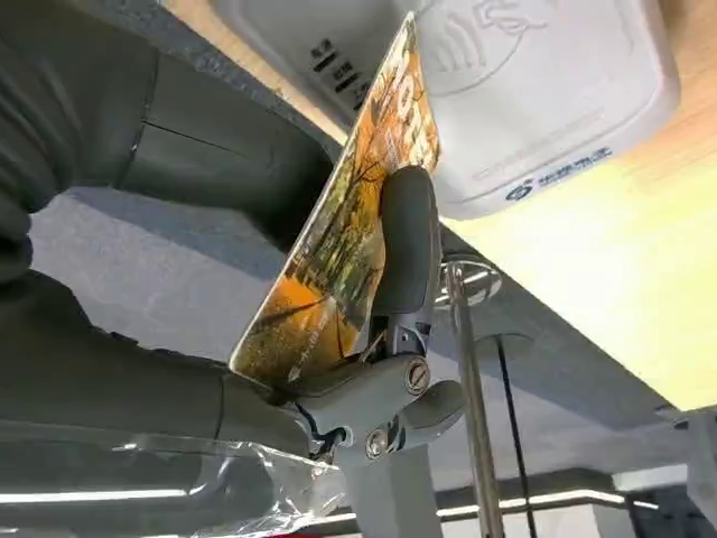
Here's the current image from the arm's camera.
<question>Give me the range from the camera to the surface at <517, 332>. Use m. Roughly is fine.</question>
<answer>2.1 metres.</answer>
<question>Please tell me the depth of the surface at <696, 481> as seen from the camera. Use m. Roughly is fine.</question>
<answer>Maybe 2.9 metres.</answer>
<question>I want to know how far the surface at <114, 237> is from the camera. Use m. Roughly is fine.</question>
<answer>Around 1.4 metres.</answer>
